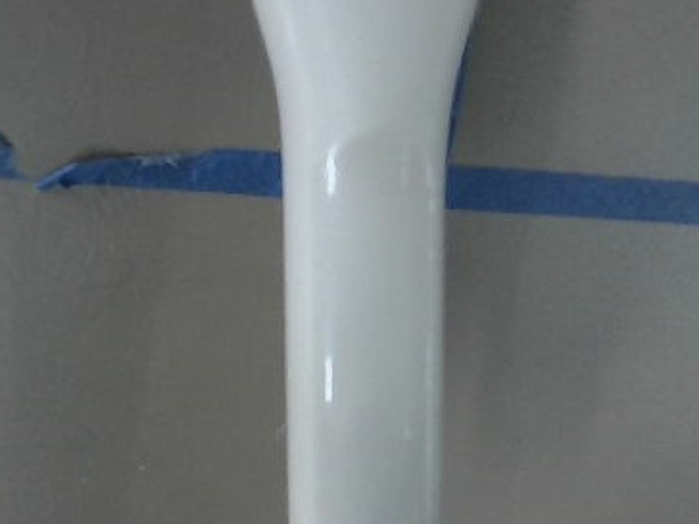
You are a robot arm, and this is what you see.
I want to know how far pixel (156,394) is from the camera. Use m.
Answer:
about 0.203 metres
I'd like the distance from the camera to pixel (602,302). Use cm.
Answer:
about 20.9 centimetres
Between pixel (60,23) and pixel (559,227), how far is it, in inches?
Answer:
about 4.4 inches
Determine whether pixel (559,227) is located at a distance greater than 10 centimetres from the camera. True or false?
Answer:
true
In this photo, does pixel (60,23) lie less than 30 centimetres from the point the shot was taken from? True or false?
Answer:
true
